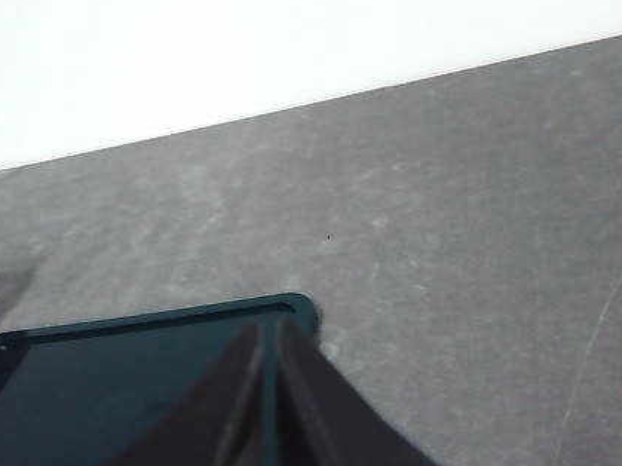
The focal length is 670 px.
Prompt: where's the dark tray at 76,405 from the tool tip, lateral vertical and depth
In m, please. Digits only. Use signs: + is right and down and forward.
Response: [-0.119, 0.210, 0.236]

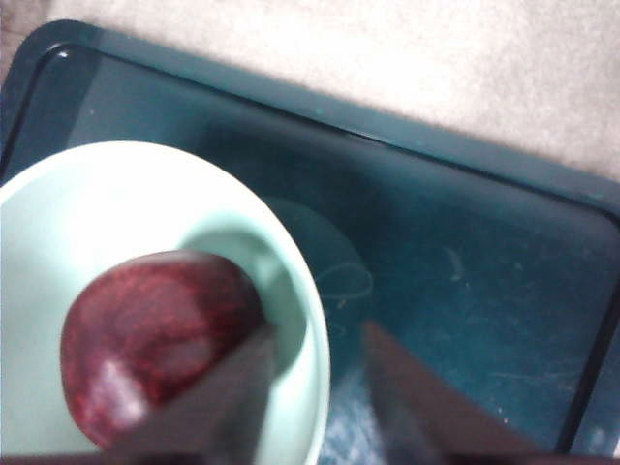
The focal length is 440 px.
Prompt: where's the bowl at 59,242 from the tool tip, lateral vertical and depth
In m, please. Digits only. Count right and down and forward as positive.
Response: [-0.085, -0.017, 0.027]

